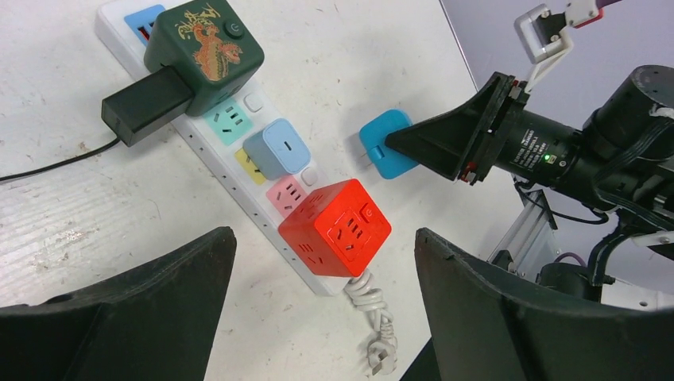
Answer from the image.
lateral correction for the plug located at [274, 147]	Left.
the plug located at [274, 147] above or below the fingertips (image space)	Above.
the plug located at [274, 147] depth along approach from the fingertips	110 mm.
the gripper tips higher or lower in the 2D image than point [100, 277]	Higher.
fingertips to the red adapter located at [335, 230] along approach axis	63 mm.
